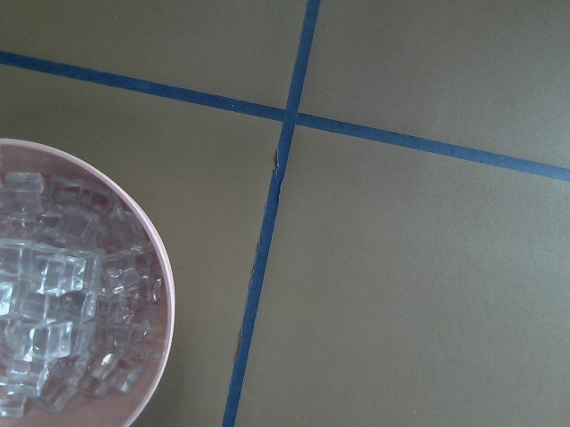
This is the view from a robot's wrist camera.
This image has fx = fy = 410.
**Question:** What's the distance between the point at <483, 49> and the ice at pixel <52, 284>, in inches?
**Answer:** Roughly 14.8 inches.

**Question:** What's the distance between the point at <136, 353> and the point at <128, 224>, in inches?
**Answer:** Roughly 3.6 inches.

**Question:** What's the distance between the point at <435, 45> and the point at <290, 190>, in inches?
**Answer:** Roughly 6.7 inches.

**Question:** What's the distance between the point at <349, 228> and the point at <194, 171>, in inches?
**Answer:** Roughly 5.3 inches.

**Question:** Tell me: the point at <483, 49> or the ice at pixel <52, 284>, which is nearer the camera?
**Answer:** The ice at pixel <52, 284> is nearer the lens.

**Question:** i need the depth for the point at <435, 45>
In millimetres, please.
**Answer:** The point at <435, 45> sits about 341 millimetres away.

